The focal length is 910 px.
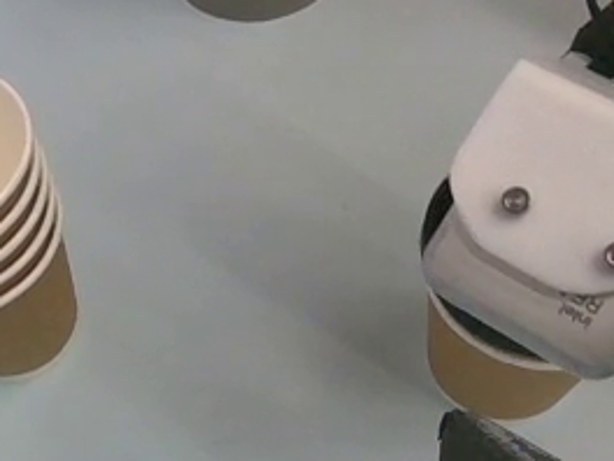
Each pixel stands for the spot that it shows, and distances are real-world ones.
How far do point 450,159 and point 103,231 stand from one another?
18.8cm

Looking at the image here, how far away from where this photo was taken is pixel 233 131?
0.515 metres

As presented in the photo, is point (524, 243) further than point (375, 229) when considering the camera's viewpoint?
No

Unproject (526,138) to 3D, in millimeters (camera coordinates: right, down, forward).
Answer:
(40, -17, 180)

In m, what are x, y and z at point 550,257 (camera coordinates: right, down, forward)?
(0.043, 0.005, 0.170)

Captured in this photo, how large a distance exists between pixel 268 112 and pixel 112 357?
0.170 metres

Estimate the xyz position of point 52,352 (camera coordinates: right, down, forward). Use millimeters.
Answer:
(-123, 58, 424)

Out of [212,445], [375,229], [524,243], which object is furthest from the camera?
[375,229]

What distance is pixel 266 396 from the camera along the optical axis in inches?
16.73

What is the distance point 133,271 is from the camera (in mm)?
463

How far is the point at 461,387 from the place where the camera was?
398mm

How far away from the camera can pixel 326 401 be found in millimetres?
424

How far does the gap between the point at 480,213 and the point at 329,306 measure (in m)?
0.280

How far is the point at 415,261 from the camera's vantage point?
1.534 ft

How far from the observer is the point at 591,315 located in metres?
0.170

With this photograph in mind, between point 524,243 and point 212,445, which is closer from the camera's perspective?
point 524,243

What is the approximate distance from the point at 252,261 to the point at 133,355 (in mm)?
78

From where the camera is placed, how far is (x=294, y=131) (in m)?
0.515

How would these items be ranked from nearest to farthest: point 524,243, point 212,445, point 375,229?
point 524,243
point 212,445
point 375,229

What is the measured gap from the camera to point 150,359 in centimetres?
43.5

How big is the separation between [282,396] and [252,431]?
0.023 m

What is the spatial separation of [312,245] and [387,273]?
41 millimetres
